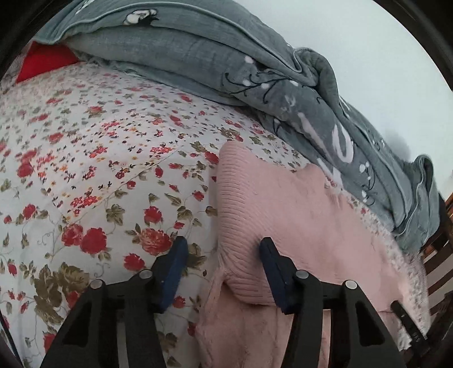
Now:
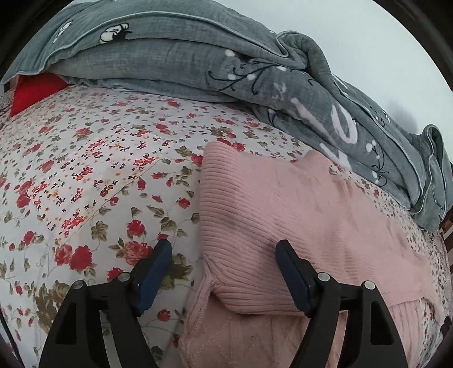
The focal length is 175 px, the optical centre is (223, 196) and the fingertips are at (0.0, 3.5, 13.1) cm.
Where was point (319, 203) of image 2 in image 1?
[313, 212]
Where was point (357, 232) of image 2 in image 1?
[344, 243]
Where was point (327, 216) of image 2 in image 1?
[320, 225]
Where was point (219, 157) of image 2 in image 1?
[237, 156]
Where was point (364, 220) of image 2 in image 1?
[351, 233]
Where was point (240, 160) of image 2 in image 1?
[252, 163]
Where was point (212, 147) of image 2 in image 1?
[230, 146]
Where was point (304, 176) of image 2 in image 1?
[302, 186]
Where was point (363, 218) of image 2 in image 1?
[350, 232]
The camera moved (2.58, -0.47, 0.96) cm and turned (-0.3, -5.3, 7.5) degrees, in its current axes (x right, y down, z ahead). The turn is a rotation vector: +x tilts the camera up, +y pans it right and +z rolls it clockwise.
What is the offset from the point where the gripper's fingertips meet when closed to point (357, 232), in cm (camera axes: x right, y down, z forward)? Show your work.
Same point in image 1: (344, 243)
Lens distortion: significant, but it mostly cancels in the depth
Corrected for the turn = (344, 243) rotated by (0.3, 5.3, -7.5) degrees = (375, 227)
Parallax in x = 375 - 357 = 18 px
Pixels from centre = 375 - 223 = 152 px
Depth = (focal length * move right - pixels from centre * move ahead) / parallax = (175 * 2.58 - 152 * 0.96) / 18 = (451.5 - 145.92) / 18 = 305.58 / 18 = 17.0 cm
Right of the camera ≈ 17.0 cm
Down from the camera ≈ 4.5 cm
Offset = (right, down, depth) - fingertips = (17.0, 4.5, 17.0) - (0.0, 3.5, 13.1) = (17.0, 1.0, 3.9) cm
Between the fingers? no
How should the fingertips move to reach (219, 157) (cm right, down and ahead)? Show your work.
Same point in image 1: (237, 156)
Lens distortion: small
Corrected for the turn = (237, 156) rotated by (0.3, 5.3, -7.5) degrees = (248, 152)
Parallax in x = 248 - 219 = 29 px
Pixels from centre = 248 - 223 = 25 px
Depth = (focal length * move right - pixels from centre * move ahead) / parallax = (175 * 2.58 - 25 * 0.96) / 29 = (451.5 - 24) / 29 = 427.5 / 29 = 14.7 cm
Right of the camera = (x - centre x) * depth / focal length = (219 - 223) * 14.7 / 175 = -0.3 cm
Down from the camera = (y - centre y) * depth / focal length = (157 - 196) * 14.7 / 175 = -3.3 cm
Offset = (right, down, depth) - fingertips = (-0.3, -3.3, 14.7) - (0.0, 3.5, 13.1) = (-0.3, -6.8, 1.6) cm
Between the fingers? no
